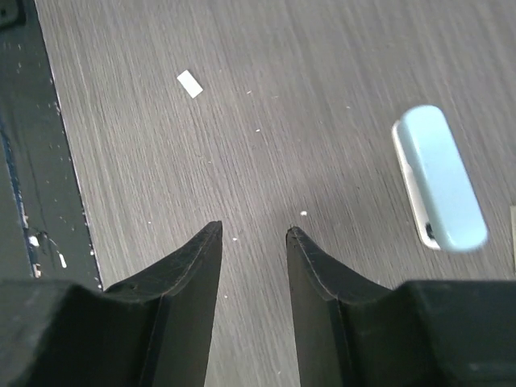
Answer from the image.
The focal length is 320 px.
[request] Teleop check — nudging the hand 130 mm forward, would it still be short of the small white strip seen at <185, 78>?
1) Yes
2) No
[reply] 1
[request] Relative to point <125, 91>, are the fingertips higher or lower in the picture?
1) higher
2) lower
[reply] 2
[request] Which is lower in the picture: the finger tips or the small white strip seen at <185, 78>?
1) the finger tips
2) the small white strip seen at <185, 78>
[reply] 1
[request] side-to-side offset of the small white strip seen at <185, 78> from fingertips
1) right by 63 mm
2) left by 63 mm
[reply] 2
